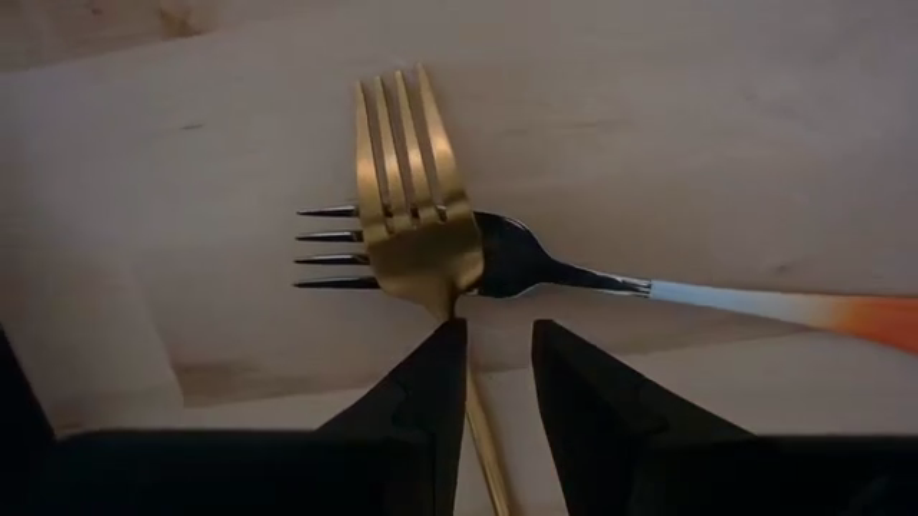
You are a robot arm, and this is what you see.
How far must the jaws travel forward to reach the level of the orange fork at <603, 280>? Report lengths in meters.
0.012 m
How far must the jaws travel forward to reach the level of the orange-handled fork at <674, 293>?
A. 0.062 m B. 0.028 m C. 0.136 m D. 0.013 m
D.
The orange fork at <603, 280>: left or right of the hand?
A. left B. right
B.
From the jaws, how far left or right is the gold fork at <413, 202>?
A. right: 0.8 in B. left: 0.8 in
B.
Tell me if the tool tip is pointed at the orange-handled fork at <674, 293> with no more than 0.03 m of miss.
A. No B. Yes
A.
